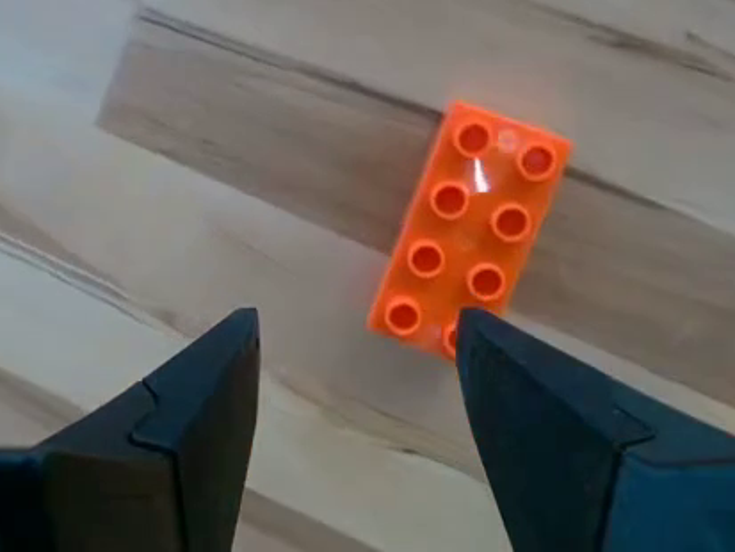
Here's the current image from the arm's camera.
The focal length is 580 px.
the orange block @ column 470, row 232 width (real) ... 3.2 cm
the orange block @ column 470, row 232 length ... 6.2 cm
